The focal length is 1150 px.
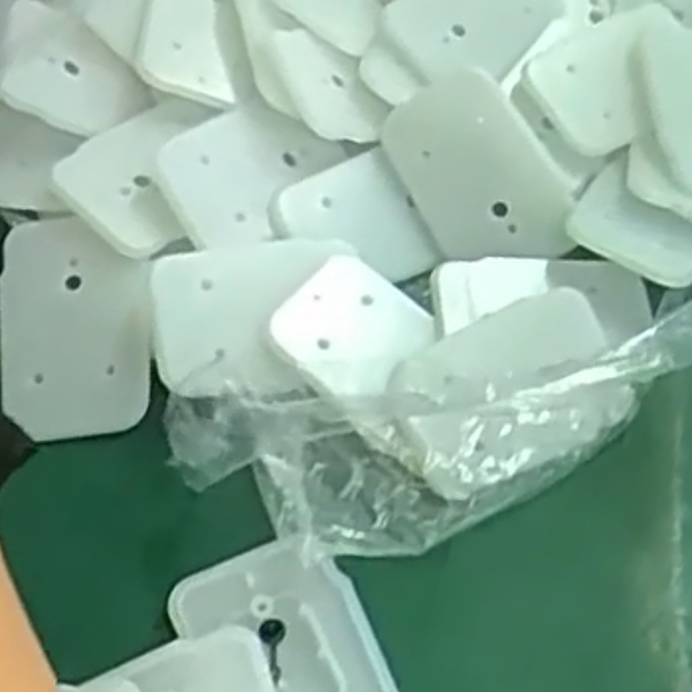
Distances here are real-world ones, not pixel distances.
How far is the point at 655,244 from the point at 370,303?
0.09m

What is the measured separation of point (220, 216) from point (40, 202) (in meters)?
0.06

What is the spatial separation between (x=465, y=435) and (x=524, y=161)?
0.313 feet

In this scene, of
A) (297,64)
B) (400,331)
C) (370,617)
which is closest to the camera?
(370,617)

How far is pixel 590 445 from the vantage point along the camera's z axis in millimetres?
324

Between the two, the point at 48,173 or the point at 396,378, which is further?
the point at 48,173

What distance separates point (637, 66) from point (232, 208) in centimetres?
14.3

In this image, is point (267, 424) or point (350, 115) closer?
point (267, 424)

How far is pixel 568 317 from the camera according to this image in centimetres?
33.1

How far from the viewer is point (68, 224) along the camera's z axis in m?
0.35

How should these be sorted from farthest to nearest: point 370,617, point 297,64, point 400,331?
point 297,64
point 400,331
point 370,617

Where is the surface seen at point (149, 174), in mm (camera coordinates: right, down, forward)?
(-60, -52, 353)

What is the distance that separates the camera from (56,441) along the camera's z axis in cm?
33.7

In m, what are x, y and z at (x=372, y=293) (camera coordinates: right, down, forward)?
(0.008, -0.016, 0.342)

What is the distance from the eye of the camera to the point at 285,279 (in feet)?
1.11

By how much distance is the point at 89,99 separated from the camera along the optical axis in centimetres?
37.4

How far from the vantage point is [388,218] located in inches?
14.36

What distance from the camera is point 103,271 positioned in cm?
34.7

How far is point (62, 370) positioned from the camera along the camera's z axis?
33.9 centimetres

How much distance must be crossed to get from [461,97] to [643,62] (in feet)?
0.21

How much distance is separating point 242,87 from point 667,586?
7.76 inches

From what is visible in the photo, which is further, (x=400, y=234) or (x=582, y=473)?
(x=400, y=234)

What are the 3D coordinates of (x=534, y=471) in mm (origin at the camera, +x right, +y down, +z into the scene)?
(52, 35, 319)
